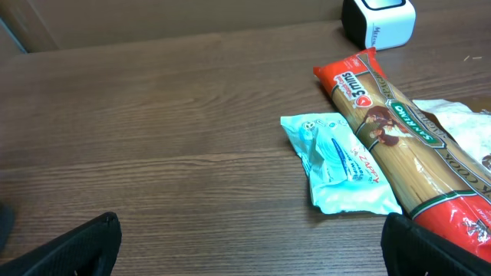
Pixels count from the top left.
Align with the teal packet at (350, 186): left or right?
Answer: right
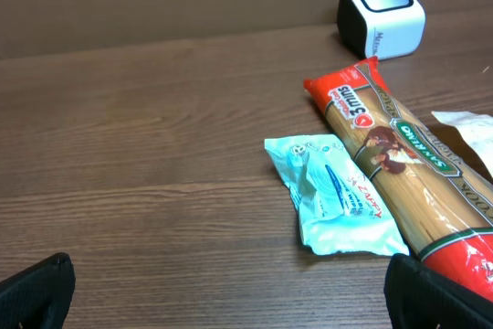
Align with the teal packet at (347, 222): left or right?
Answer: right
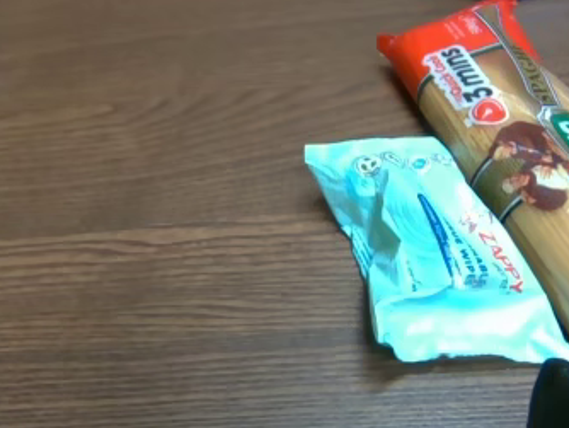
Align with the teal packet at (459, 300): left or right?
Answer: right
